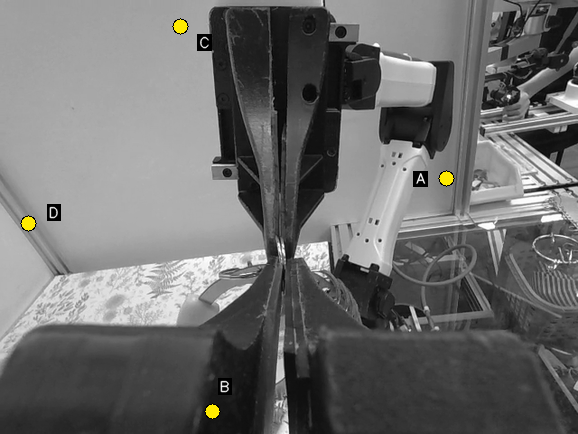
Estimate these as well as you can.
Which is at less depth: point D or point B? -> point B
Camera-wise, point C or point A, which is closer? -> point C
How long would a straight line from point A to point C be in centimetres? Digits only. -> 60.9
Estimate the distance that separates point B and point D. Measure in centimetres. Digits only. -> 102.6
